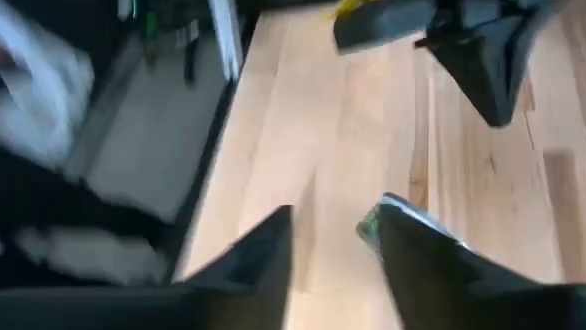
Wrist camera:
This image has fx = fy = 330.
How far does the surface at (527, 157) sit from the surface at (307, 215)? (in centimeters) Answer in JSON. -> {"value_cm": 19}
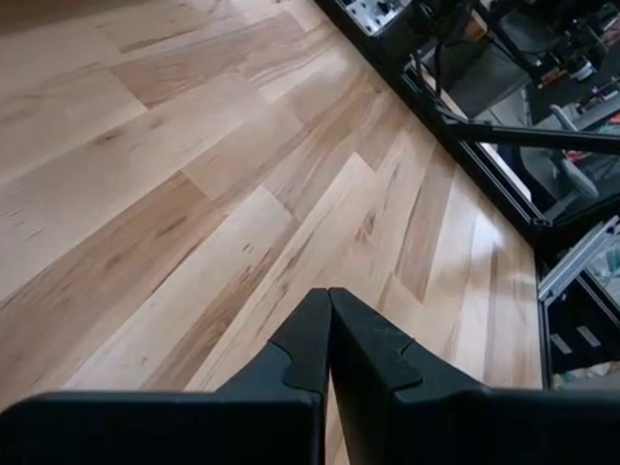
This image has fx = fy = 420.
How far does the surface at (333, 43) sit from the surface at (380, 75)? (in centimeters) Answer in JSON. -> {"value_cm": 8}
